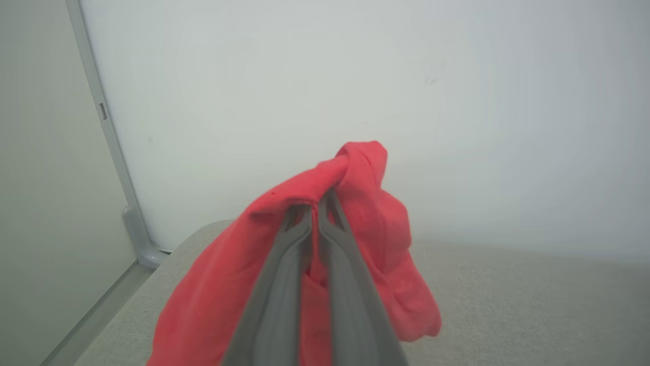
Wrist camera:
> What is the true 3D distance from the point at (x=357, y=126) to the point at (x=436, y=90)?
approximately 164 mm
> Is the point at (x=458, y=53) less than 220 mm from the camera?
nope
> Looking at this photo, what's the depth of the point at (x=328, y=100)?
approximately 506 mm
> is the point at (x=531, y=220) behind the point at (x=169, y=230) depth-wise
nope
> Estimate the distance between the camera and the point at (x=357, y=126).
approximately 518 mm
